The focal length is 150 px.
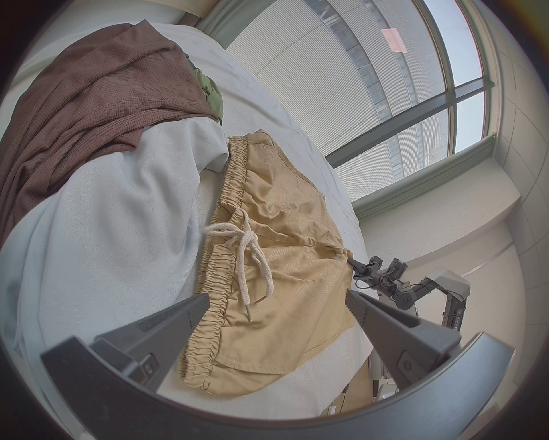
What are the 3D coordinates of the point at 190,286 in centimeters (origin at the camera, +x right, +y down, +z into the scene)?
(-8.0, 6.3, 12.4)

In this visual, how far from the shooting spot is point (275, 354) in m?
0.150

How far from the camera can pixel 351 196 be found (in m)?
1.799

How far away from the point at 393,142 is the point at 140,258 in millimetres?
1894

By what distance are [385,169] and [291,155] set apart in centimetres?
160.5

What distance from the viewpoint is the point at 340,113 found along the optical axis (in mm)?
1062

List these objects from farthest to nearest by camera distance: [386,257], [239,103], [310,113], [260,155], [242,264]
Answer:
[386,257]
[310,113]
[239,103]
[260,155]
[242,264]

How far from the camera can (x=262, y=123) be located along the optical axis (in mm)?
416

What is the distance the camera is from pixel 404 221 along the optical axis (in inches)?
64.15

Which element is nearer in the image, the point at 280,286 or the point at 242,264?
the point at 242,264

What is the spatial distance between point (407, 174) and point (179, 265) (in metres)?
2.310

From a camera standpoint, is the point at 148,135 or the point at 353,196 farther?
the point at 353,196

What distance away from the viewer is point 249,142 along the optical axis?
23.3cm

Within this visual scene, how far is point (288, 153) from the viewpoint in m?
0.470

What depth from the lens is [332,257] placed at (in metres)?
0.360

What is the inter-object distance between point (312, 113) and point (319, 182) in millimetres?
847

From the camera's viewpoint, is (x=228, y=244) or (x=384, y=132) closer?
(x=228, y=244)

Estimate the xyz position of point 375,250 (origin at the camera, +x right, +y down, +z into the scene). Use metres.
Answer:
(1.410, 0.421, 1.807)

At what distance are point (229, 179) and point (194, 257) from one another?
10.8 centimetres

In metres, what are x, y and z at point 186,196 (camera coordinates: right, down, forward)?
(-0.083, -0.023, 0.128)

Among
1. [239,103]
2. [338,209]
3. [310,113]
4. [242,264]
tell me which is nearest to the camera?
[242,264]

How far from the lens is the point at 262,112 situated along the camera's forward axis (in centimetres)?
45.7

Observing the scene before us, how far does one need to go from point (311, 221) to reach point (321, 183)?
0.394 metres
